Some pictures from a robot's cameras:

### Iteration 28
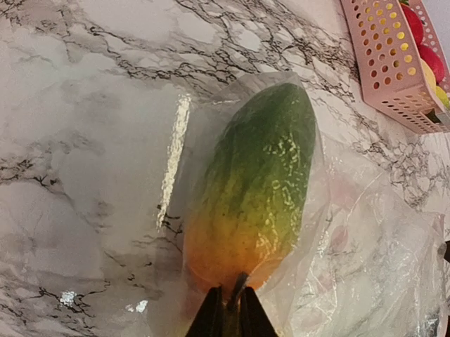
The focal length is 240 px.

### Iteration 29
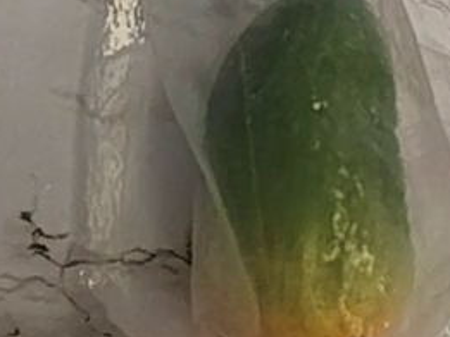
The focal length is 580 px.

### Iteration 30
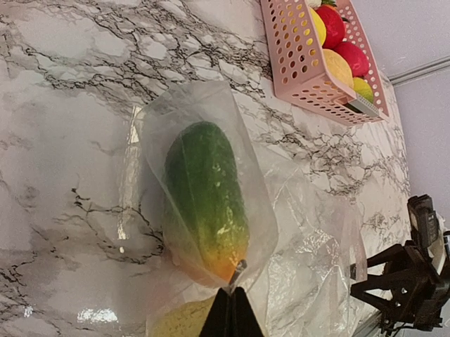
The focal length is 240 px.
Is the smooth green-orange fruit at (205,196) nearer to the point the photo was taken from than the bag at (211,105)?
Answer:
yes
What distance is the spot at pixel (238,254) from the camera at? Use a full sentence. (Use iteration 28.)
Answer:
The camera is separated from the spot at pixel (238,254) by 88 mm.
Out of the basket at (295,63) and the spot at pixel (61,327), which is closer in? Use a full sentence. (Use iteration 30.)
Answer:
Of the two, the basket at (295,63) and the spot at pixel (61,327), the one nearest the camera is the spot at pixel (61,327).
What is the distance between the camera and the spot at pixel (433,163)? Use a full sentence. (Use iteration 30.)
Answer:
The distance between the camera and the spot at pixel (433,163) comes out to 592 mm.
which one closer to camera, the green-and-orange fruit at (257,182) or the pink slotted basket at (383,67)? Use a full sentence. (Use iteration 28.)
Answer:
Comparing how far the green-and-orange fruit at (257,182) and the pink slotted basket at (383,67) are from the camera, the nearer is the green-and-orange fruit.
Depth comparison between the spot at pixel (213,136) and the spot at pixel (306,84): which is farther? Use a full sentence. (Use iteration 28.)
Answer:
When the spot at pixel (213,136) and the spot at pixel (306,84) are compared by camera distance, the farther is the spot at pixel (306,84).
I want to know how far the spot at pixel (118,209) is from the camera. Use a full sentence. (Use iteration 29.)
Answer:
From where the picture was taken, the spot at pixel (118,209) is about 180 mm away.
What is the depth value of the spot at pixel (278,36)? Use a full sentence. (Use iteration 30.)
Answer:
The scene depth at the spot at pixel (278,36) is 270 mm.
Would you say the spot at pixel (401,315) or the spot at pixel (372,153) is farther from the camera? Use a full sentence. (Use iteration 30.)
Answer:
Of the spot at pixel (401,315) and the spot at pixel (372,153), the one farther from the camera is the spot at pixel (372,153).
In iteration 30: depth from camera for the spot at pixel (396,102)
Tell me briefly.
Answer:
The spot at pixel (396,102) sits 721 mm from the camera.
